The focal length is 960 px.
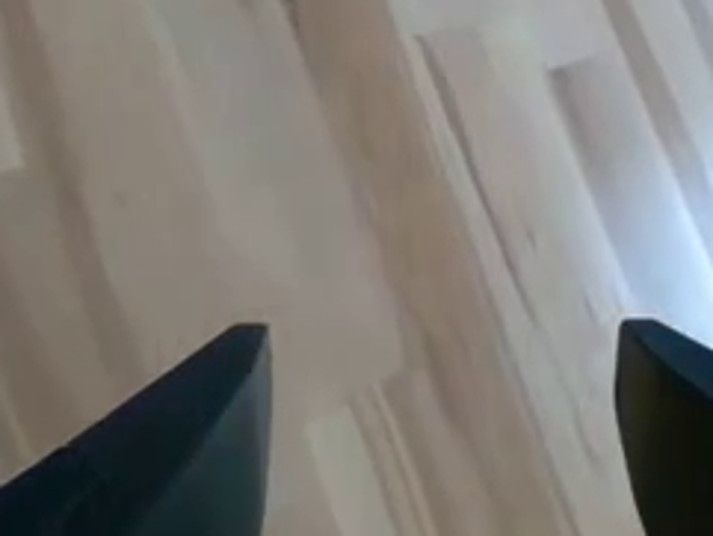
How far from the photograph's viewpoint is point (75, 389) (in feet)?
0.778

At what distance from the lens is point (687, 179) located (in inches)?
14.18

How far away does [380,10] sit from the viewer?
30.8 cm

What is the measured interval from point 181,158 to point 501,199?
108 millimetres

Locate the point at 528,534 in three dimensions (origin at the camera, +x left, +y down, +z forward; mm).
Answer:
(-51, 79, 292)

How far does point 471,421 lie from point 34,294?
0.132m

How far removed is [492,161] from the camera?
316 mm

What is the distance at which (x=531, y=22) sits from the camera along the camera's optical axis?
13.35 inches

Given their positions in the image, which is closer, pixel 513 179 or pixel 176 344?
pixel 176 344

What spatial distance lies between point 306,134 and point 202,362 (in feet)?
0.640

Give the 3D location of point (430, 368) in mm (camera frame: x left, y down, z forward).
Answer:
(-22, 29, 287)

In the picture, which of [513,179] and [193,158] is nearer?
[193,158]

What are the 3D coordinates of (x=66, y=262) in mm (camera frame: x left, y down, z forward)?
(73, -2, 242)

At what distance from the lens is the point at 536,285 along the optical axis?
1.031ft

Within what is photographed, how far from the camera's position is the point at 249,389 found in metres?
0.091

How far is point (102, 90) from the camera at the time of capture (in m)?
0.256

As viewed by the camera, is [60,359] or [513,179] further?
[513,179]

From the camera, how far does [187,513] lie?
0.242ft

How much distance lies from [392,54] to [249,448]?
23.0 cm

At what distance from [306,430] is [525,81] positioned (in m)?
0.147

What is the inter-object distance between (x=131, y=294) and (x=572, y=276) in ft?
0.489
